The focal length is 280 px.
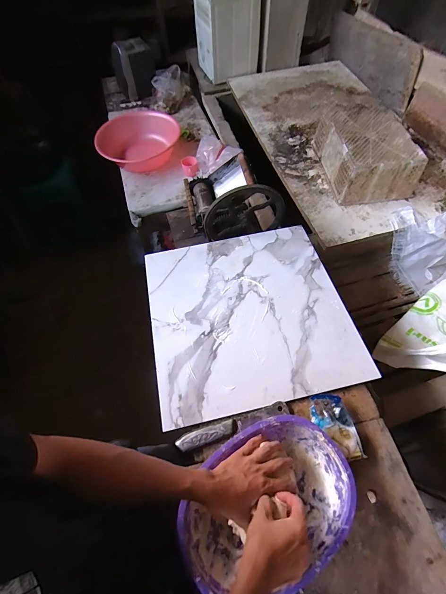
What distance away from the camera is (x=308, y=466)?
562 mm

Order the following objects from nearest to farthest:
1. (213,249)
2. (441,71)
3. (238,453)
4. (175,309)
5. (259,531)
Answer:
(259,531), (238,453), (175,309), (213,249), (441,71)

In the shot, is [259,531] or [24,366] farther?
[24,366]

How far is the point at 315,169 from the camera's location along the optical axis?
1.406 meters

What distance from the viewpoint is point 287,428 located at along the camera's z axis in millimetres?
570

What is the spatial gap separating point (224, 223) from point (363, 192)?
0.703m

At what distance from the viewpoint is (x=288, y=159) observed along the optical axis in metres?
1.446

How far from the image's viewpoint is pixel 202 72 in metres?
2.194

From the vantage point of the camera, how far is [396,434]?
3.415 ft

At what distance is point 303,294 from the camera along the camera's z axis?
2.518 feet

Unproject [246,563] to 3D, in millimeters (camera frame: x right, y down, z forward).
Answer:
(31, 346, 368)

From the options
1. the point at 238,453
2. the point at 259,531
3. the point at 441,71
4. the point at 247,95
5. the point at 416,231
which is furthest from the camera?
the point at 247,95

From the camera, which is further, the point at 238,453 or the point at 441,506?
the point at 441,506

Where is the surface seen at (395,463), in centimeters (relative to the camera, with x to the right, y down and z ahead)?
(34.6, 33.5, 57.0)

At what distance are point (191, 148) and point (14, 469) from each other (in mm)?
1622

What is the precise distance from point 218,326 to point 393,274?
0.961 metres

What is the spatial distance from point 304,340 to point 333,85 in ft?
6.077

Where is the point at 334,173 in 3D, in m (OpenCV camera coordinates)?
(0.515, -0.572, 1.306)

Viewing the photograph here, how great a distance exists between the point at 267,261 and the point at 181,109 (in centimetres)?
156.3

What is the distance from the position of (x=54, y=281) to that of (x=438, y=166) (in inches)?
87.61

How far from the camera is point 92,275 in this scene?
1851 mm

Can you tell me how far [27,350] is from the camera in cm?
161.3

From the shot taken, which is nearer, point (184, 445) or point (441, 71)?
point (184, 445)
